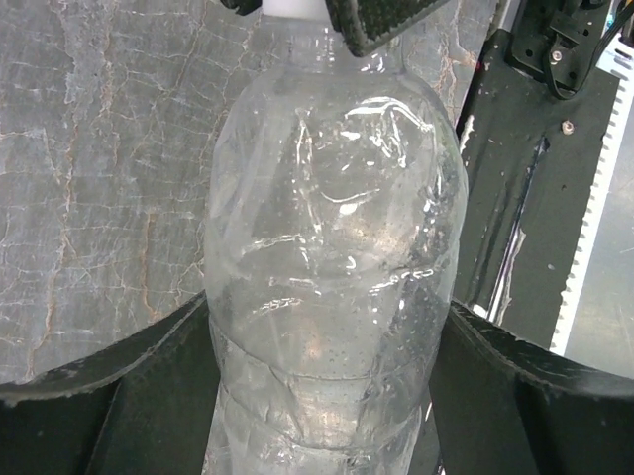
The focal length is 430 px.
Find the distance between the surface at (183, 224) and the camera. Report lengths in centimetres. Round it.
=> 28
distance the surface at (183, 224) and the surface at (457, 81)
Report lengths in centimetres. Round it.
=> 22
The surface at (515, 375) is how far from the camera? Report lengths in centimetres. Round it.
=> 7
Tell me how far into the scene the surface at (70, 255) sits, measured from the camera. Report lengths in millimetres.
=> 263
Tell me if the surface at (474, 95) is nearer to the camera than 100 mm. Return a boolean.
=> False
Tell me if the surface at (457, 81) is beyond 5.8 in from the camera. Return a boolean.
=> True
